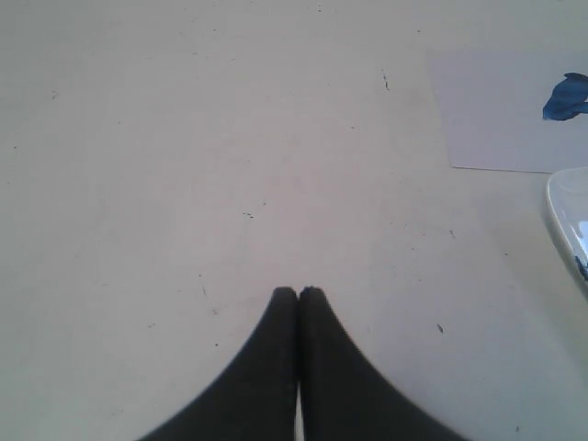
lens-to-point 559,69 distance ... 45.7 cm.
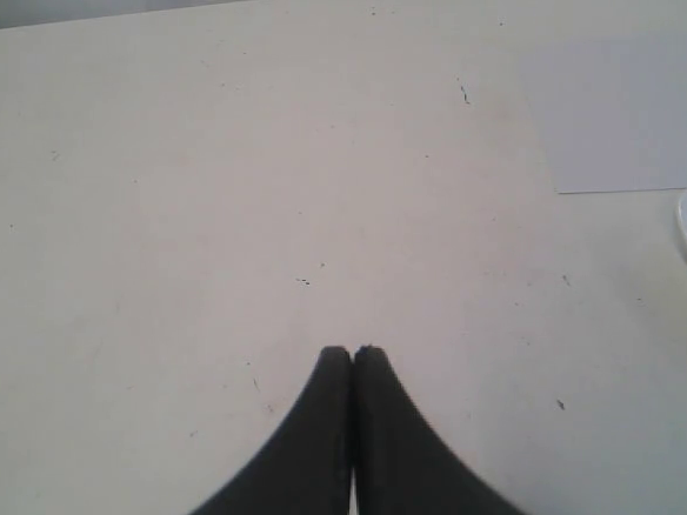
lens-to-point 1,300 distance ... 33.4 cm.
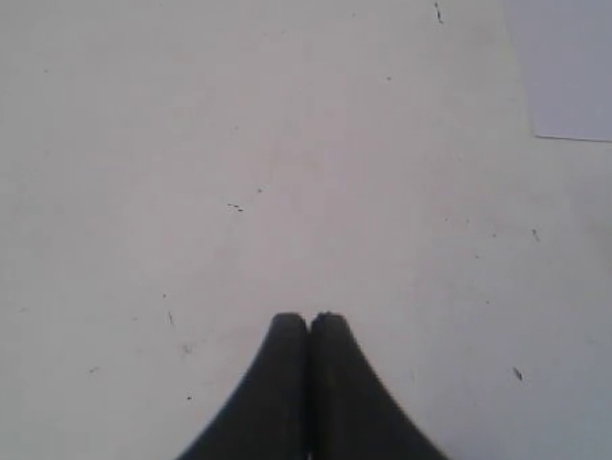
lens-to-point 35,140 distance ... 35.0 cm.
